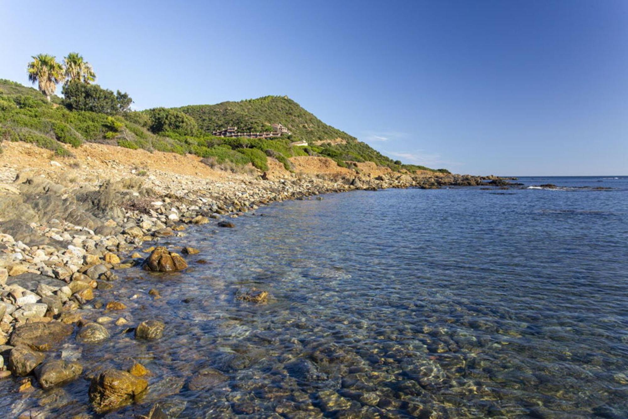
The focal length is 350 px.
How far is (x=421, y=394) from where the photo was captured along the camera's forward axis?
5598 millimetres

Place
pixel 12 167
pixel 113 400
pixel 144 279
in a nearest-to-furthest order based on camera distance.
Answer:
pixel 113 400 → pixel 144 279 → pixel 12 167

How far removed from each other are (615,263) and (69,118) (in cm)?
4245

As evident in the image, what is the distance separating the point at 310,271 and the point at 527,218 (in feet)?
69.3

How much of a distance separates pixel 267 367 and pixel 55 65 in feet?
203

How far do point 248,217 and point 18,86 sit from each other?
68895mm

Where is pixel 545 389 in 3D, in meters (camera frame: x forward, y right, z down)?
(5.72, 3.77, 2.93)

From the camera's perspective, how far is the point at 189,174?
35719 mm

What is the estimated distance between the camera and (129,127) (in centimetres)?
3825

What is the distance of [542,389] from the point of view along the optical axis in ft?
18.7

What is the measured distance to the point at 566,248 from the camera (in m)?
15.7

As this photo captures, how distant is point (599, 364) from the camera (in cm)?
637

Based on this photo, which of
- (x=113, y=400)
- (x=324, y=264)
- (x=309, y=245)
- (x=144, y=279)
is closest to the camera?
(x=113, y=400)

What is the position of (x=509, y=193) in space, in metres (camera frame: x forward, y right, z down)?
(56.25, 31.29, -2.61)

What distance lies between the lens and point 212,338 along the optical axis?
734 centimetres

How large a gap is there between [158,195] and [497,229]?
21216 millimetres

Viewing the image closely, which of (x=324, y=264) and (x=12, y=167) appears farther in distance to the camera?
(x=12, y=167)

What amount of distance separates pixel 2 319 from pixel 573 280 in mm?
14969

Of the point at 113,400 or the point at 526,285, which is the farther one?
the point at 526,285

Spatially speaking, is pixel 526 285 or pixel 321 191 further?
pixel 321 191

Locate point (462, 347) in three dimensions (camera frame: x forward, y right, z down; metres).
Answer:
(7.05, 2.98, 2.76)

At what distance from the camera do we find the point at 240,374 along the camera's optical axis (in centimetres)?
612

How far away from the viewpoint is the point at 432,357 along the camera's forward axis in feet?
22.0
